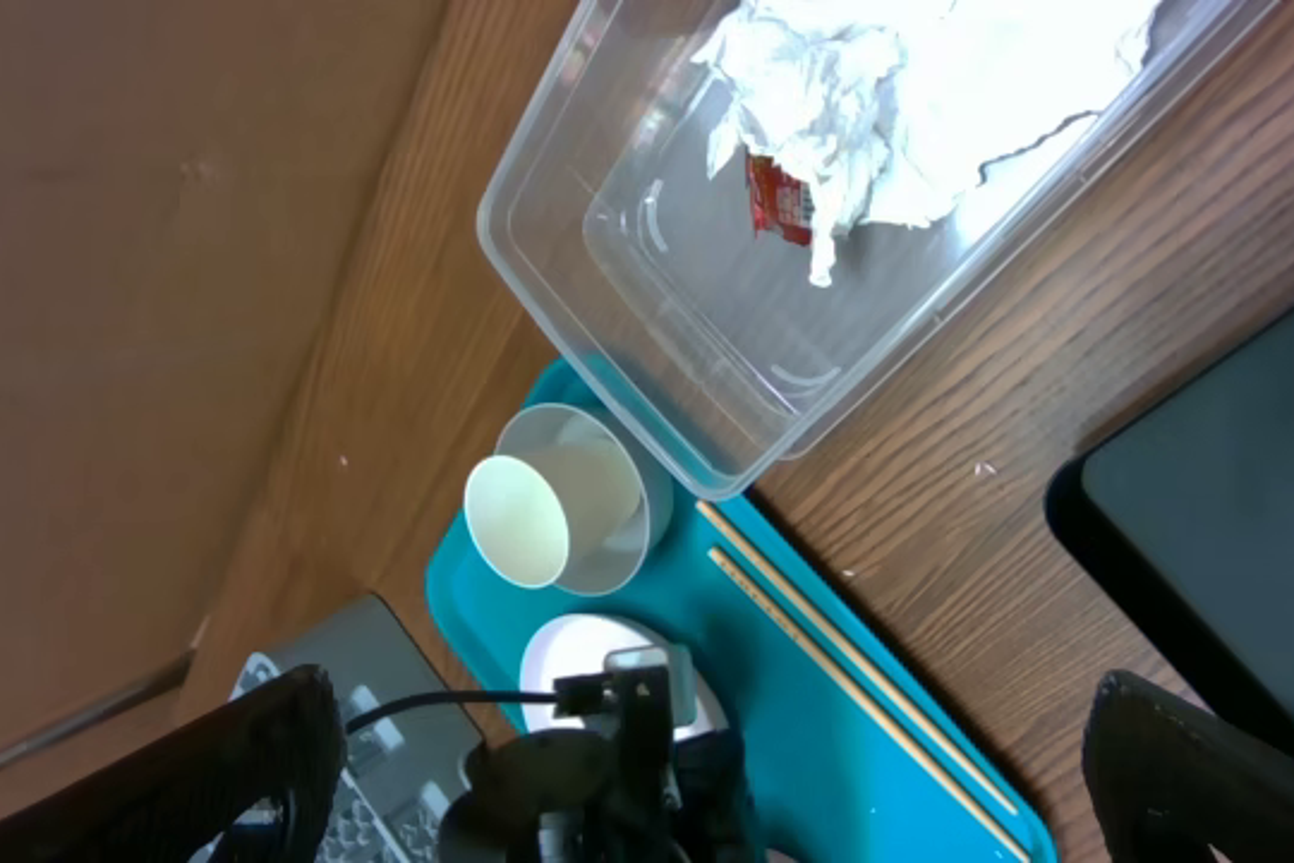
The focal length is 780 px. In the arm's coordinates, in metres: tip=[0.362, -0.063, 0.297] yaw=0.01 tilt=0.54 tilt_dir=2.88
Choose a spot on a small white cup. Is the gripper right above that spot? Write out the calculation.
Small white cup: pixel (554, 499)
Going straight down, the gripper lands at: (1052, 339)
Error right in the image ≈ -0.222 m
Error up in the image ≈ -0.094 m
Image right, in the arm's axes = (cos(yaw), sin(yaw)) = (cos(0.01), sin(0.01)) = (1.000, 0.010)
Image up, in the arm's axes = (-sin(yaw), cos(yaw)) = (-0.010, 1.000)
Move = error right × image right + error up × image up = -0.222 × (1.000, 0.010) + (-0.094) × (-0.010, 1.000) = (-0.221, -0.096) m
New position = tip + move = (0.362, -0.063) + (-0.221, -0.096) = (0.141, -0.159) m
Distance to move = √((-0.221)² + (-0.096)²) = 0.241 m
Lined up (within 0.02 m)? 0.241 ≥ 0.02, so no
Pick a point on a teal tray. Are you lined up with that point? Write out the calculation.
Teal tray: pixel (851, 804)
Going straight down, the gripper lands at: (1052, 339)
Error right in the image ≈ -0.076 m
Error up in the image ≈ -0.290 m
Image right, in the arm's axes = (cos(yaw), sin(yaw)) = (cos(0.01), sin(0.01)) = (1.000, 0.010)
Image up, in the arm's axes = (-sin(yaw), cos(yaw)) = (-0.010, 1.000)
Move = error right × image right + error up × image up = -0.076 × (1.000, 0.010) + (-0.290) × (-0.010, 1.000) = (-0.073, -0.291) m
New position = tip + move = (0.362, -0.063) + (-0.073, -0.291) = (0.289, -0.354) m
Distance to move = √((-0.073)² + (-0.291)²) = 0.300 m
Lined up (within 0.02 m)? 0.300 ≥ 0.02, so no
